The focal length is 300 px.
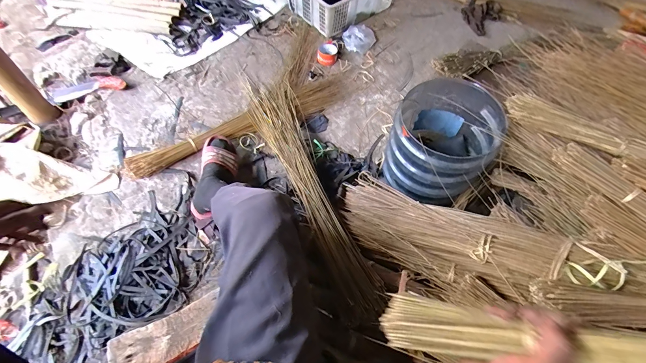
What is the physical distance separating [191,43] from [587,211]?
141.7cm

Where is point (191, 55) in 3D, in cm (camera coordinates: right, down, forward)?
(-53.2, -51.3, 123.5)

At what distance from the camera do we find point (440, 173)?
0.715m

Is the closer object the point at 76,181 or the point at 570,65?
the point at 570,65

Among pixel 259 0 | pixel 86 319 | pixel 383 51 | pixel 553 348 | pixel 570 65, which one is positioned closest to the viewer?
pixel 553 348

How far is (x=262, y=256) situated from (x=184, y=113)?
0.802 m

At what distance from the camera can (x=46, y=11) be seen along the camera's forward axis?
1.255 metres

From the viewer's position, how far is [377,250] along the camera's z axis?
736mm

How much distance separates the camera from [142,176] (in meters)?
0.917

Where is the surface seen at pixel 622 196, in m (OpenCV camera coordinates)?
(0.539, 0.027, 0.549)

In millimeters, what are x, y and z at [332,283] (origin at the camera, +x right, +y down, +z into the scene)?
(21, 225, 671)

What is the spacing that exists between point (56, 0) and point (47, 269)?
3.394 feet

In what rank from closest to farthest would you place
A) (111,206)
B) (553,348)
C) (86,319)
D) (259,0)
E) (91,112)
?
(553,348) → (86,319) → (111,206) → (91,112) → (259,0)

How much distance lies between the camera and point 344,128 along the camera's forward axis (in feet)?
3.583

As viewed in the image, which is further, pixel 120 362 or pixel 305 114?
pixel 305 114

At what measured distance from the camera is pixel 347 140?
1.073 m

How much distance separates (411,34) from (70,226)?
4.777 ft

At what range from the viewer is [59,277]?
83.8 centimetres

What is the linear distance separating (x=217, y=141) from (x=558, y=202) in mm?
915

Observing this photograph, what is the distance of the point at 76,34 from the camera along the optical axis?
3.928 ft

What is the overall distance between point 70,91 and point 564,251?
1.520 metres

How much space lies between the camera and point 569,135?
65.4 cm

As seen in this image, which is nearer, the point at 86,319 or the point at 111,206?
the point at 86,319
